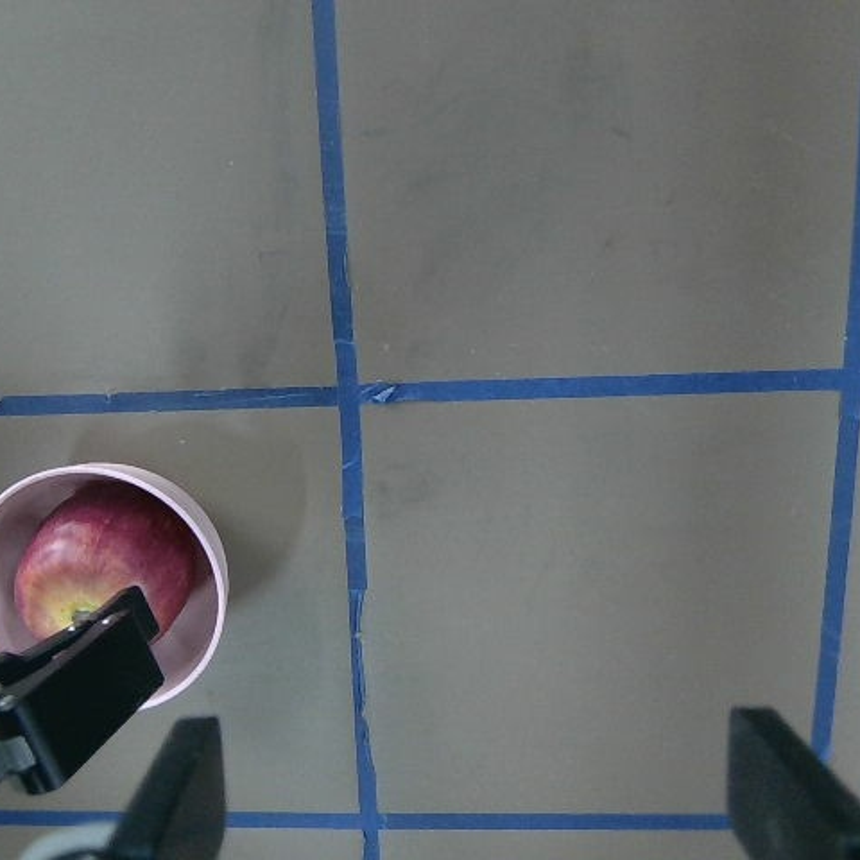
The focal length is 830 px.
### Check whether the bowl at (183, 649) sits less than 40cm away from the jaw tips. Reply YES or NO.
YES.

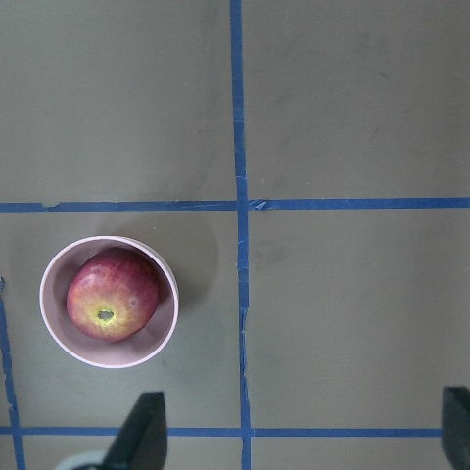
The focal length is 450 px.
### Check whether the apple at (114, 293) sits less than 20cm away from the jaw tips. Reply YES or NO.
NO.

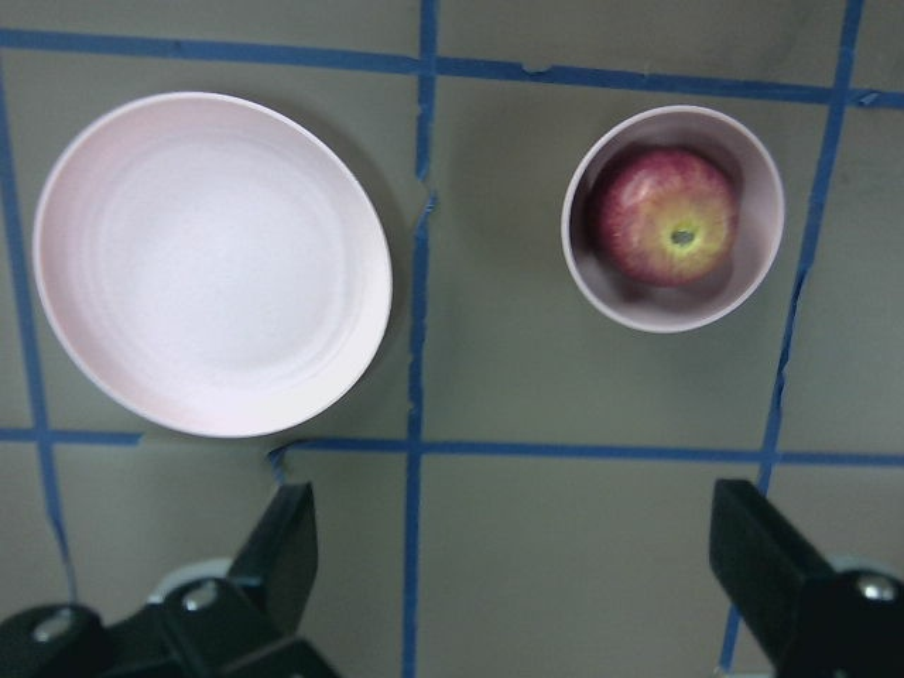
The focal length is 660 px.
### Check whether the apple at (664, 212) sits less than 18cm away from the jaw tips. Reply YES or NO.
NO.

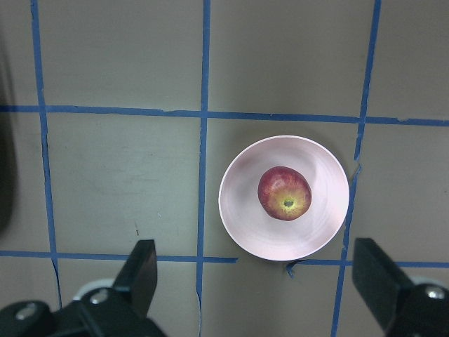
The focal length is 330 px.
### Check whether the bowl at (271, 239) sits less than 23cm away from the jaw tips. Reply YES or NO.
NO.

